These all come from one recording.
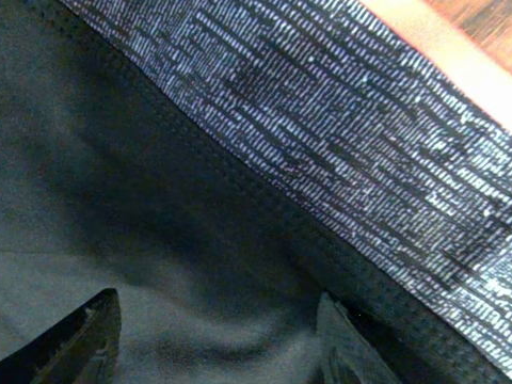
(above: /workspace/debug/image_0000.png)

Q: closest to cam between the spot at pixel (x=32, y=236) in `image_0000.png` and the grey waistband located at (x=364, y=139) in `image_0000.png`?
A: The grey waistband located at (x=364, y=139) in `image_0000.png`
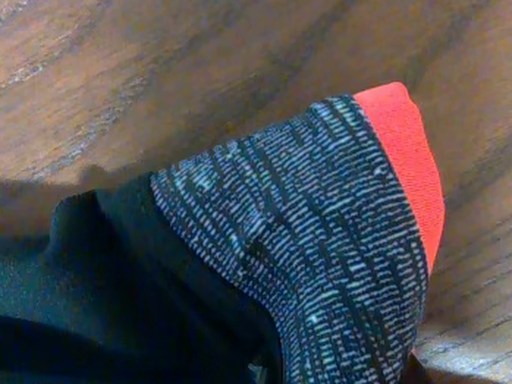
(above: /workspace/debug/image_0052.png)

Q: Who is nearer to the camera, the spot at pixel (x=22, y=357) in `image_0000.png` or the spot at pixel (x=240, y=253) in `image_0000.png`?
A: The spot at pixel (x=22, y=357) in `image_0000.png`
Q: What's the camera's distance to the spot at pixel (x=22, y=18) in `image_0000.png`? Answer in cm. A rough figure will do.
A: 10 cm
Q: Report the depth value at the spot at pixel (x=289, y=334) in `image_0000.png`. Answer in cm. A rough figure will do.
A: 11 cm
